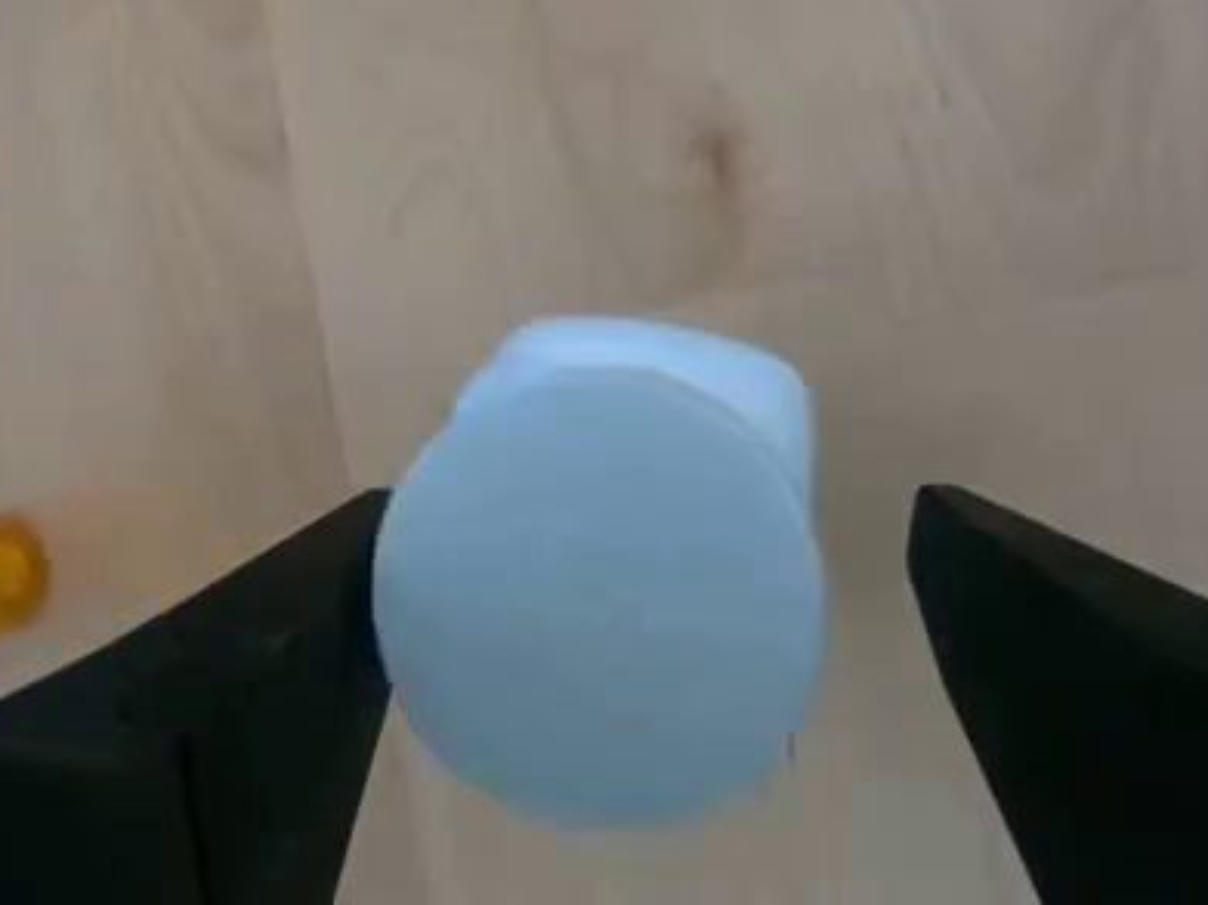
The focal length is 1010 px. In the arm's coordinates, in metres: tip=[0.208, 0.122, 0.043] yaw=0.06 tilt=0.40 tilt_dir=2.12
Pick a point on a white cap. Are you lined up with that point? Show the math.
White cap: at (600, 566)
Where the gripper would land: (657, 525)
Offset right in the image ≈ -0.001 m
Offset up in the image ≈ 0.002 m
Image right, in the arm's axes = (cos(yaw), sin(yaw)) = (cos(0.06), sin(0.06)) = (0.998, 0.060)
Image up, in the arm's axes = (-sin(yaw), cos(yaw)) = (-0.060, 0.998)
Move = offset right × image right + offset up × image up = -0.001 × (0.998, 0.060) + 0.002 × (-0.060, 0.998) = (-0.001, 0.002) m
Goal = tip + move = (0.208, 0.122) + (-0.001, 0.002) = (0.207, 0.124) m
Distance to move = √((-0.001)² + 0.002²) = 0.002 m
Lined up (within 0.02 m)? 0.002 < 0.02, so yes
